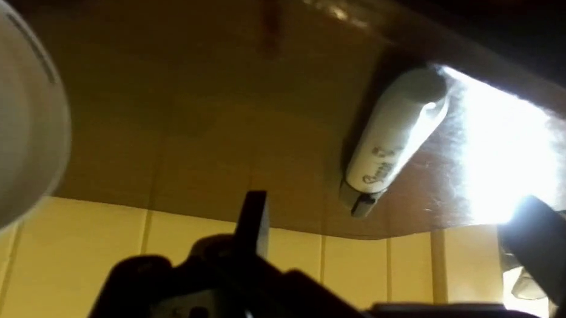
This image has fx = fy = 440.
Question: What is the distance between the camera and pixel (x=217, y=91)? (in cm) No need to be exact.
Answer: 15 cm

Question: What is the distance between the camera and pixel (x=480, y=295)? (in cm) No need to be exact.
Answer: 51 cm

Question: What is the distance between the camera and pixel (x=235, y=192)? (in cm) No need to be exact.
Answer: 27 cm

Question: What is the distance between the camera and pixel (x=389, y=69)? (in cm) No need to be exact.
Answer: 13 cm

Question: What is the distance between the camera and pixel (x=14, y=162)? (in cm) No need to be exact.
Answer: 11 cm

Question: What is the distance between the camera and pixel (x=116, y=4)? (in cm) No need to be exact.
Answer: 11 cm

